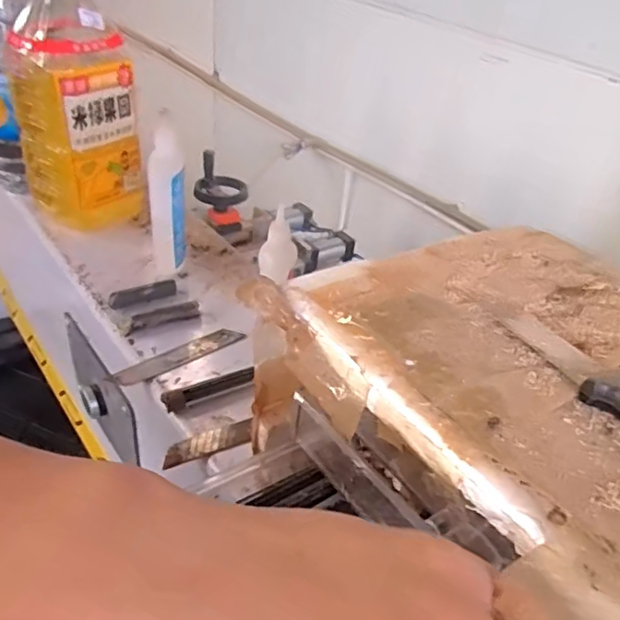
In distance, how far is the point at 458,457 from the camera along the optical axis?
18.4cm

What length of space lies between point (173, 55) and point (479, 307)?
2.748 metres

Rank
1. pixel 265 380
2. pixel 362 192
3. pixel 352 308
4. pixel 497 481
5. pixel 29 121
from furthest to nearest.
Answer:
1. pixel 362 192
2. pixel 29 121
3. pixel 265 380
4. pixel 352 308
5. pixel 497 481

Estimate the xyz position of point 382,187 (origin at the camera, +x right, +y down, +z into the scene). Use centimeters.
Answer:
(24.8, -41.1, 204.2)

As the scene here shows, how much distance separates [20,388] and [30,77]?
2.534ft

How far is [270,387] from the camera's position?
30.0 cm

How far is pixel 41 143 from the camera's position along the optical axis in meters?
0.507

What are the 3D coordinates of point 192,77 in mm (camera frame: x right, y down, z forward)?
(-516, -1013, 2686)

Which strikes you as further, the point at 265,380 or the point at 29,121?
the point at 29,121

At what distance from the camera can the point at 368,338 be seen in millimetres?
227

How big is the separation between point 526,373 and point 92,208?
0.436 m

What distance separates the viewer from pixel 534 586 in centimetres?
14.6

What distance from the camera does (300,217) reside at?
1.644 metres

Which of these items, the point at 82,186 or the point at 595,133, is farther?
the point at 595,133

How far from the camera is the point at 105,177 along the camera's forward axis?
52.9 centimetres

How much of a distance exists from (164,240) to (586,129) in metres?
1.348

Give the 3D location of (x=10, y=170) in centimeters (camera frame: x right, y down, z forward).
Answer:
(-30.0, -13.8, 60.5)

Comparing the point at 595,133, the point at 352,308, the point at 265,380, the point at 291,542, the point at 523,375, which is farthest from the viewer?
the point at 595,133

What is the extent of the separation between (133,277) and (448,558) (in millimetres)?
396

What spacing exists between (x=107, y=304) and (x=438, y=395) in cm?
32.8

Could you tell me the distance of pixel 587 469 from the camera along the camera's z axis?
17.9cm

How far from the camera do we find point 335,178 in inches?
87.06

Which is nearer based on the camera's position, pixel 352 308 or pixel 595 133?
pixel 352 308
